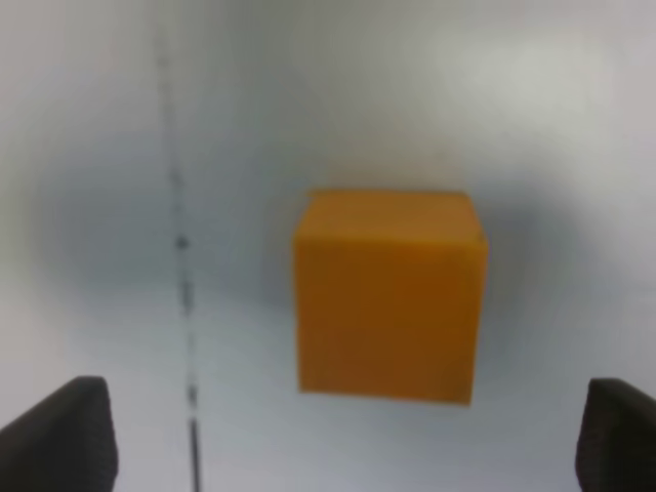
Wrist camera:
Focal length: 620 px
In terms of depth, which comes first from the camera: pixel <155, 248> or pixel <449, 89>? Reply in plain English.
Pixel <449, 89> is closer to the camera.
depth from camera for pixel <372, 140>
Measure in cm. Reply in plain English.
Pixel <372, 140> sits about 17.2 cm away.
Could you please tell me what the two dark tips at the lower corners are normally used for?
Gripping and holding objects
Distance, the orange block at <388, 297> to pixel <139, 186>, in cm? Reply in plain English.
About 8.5 cm, straight-line.
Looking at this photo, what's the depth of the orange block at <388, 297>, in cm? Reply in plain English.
Roughly 15.5 cm.
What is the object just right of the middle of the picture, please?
An orange block
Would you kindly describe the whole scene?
A plain orange block sits on a pale, slightly shiny surface, seen from above and a little out of focus. A broken dark line runs down the surface to the left of the block. Two dark gripper tips reach in at the lower left and lower right corners.
